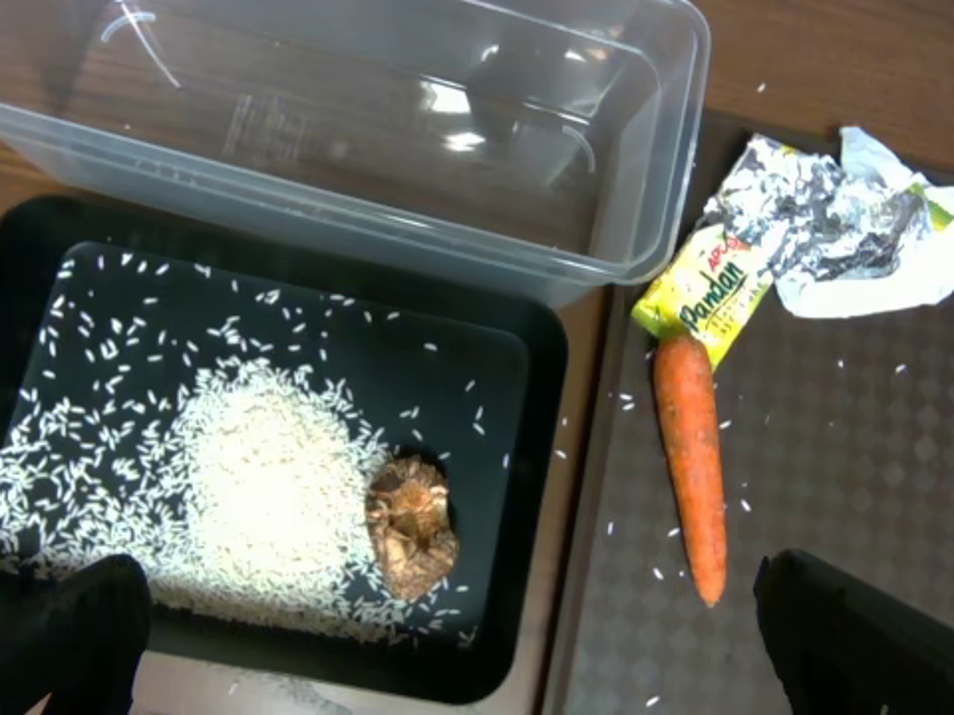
### To slide the carrot toward the centre of the photo, which side of it should you push on, right or left?
right

### Suppose a sheet of paper hides the photo's left half. Would most of the carrot be hidden?
no

